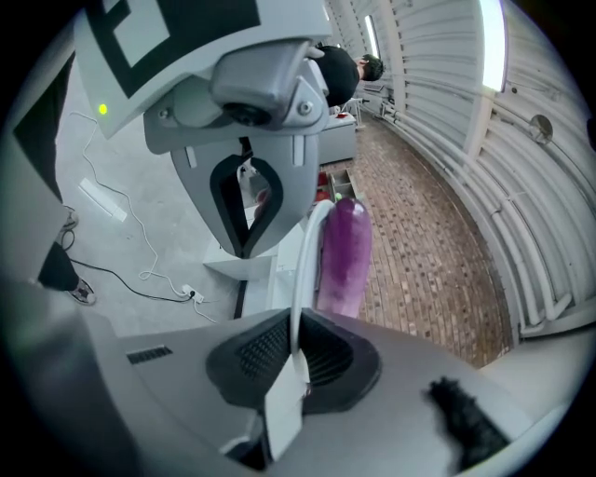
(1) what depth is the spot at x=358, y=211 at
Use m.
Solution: The camera is 0.131 meters from the spot at x=358, y=211.
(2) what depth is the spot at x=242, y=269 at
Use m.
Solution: The camera is 0.975 meters from the spot at x=242, y=269.
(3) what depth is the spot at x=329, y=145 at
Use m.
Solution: The camera is 1.644 meters from the spot at x=329, y=145.
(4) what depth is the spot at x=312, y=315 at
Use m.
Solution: The camera is 0.094 meters from the spot at x=312, y=315.
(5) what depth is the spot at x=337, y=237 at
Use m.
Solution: The camera is 0.129 meters from the spot at x=337, y=237.
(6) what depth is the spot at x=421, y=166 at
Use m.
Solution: The camera is 1.347 meters from the spot at x=421, y=166.
